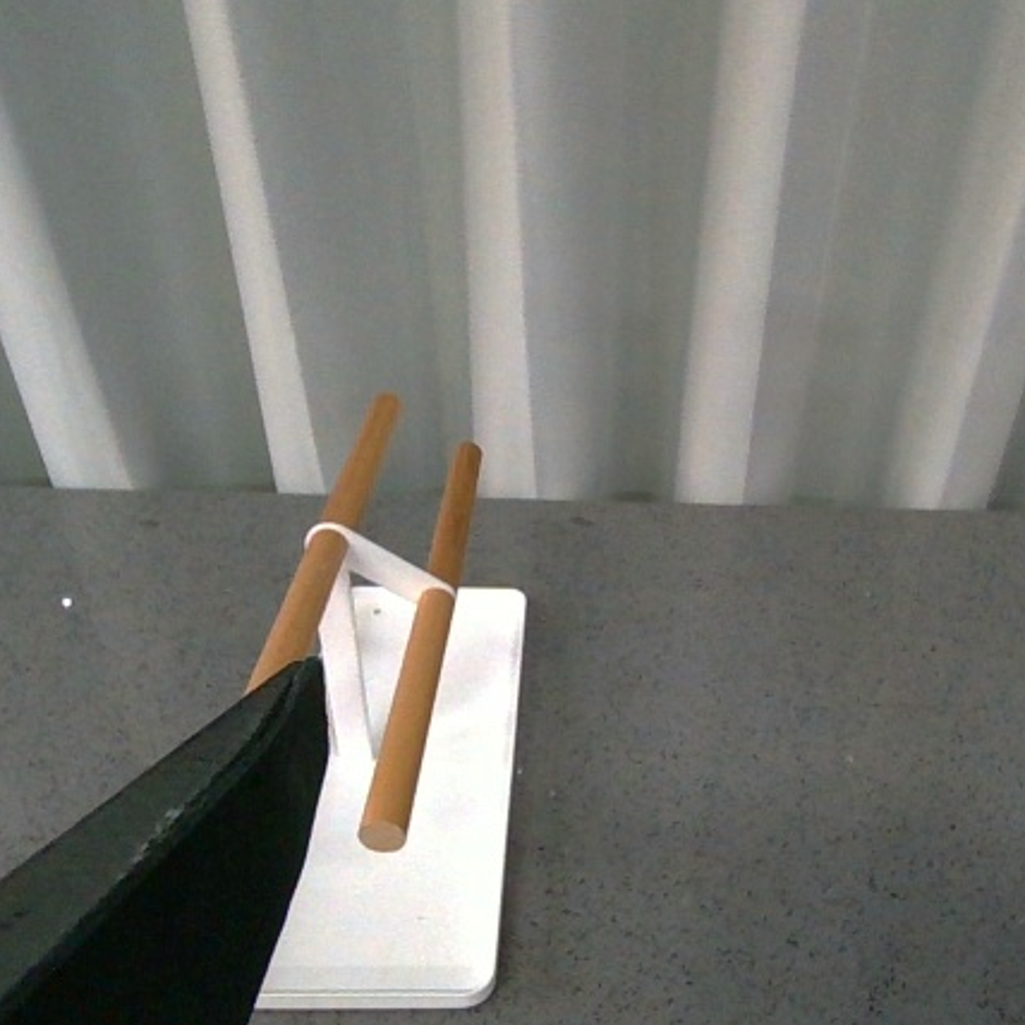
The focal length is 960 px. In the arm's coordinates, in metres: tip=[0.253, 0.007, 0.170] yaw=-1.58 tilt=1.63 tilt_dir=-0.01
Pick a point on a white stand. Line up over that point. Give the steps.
White stand: at (391, 930)
Where the gripper would land: below the image
Offset right in the image ≈ -0.093 m
Offset up in the image ≈ 0.180 m
Image right, in the arm's axes = (cos(yaw), sin(yaw)) = (cos(-1.58), sin(-1.58)) = (-0.009, -1.000)
Image up, in the arm's axes = (-sin(yaw), cos(yaw)) = (1.000, -0.009)
Move = offset right × image right + offset up × image up = -0.093 × (-0.009, -1.000) + 0.180 × (1.000, -0.009) = (0.181, 0.091) m
New position = tip + move = (0.253, 0.007) + (0.181, 0.091) = (0.434, 0.098) m
Distance to move = √(0.181² + 0.091²) = 0.203 m
Lined up before the move (within 0.02 m)? 0.203 ≥ 0.02, so no
